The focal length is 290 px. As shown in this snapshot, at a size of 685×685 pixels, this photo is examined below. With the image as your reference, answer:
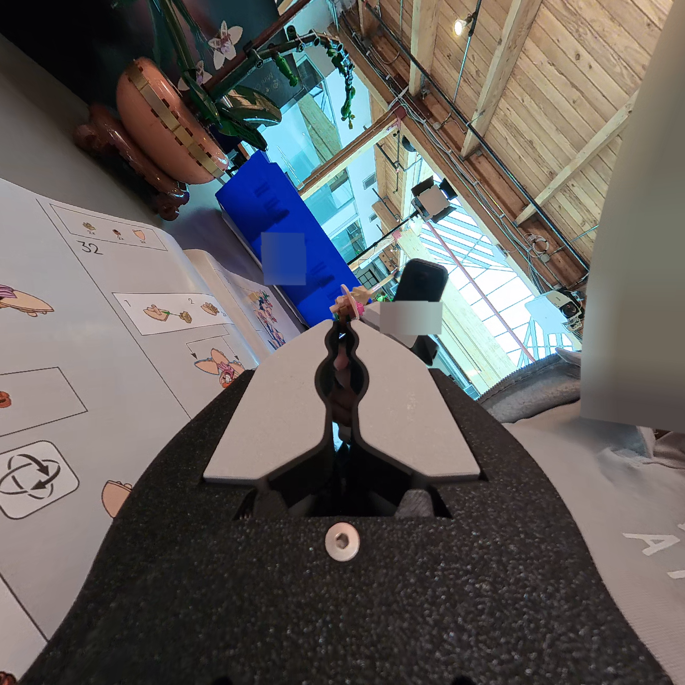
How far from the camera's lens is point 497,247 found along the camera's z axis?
4091mm

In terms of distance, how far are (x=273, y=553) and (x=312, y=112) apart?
6301mm

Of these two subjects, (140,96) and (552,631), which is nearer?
(552,631)

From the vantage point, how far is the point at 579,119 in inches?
105.33

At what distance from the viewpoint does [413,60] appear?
11.493ft

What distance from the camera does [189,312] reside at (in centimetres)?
17.1

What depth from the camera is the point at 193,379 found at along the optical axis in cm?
14.2

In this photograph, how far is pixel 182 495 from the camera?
0.200 feet

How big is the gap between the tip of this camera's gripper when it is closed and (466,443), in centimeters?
8.6

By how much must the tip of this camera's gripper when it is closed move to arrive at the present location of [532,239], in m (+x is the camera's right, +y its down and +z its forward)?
(2.534, -1.356, 3.681)

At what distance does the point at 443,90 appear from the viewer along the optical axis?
12.863ft

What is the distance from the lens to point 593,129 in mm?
2625

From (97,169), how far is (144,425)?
7.82 inches

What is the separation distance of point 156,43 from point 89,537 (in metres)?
0.358

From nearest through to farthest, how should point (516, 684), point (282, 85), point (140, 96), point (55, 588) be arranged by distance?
point (516, 684), point (55, 588), point (140, 96), point (282, 85)

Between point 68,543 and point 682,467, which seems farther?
point 682,467

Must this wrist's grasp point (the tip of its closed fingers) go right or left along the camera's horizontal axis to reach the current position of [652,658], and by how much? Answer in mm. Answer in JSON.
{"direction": "right", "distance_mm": 44}

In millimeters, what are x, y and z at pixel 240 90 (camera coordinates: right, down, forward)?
(-90, -222, 253)

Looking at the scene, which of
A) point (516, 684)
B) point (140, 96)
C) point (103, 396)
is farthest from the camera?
point (140, 96)

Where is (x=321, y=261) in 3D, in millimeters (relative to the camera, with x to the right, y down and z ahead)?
(-31, -122, 433)

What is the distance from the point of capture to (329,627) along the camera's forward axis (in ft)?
0.134

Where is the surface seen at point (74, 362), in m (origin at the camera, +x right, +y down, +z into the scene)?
(-0.091, 0.007, 0.098)

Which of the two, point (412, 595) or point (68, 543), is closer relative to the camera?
point (412, 595)

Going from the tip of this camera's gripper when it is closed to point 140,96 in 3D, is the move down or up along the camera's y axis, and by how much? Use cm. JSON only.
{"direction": "up", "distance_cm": 15.3}

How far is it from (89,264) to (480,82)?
15.365 feet

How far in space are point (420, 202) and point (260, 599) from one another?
8.181 ft

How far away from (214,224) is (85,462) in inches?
14.10
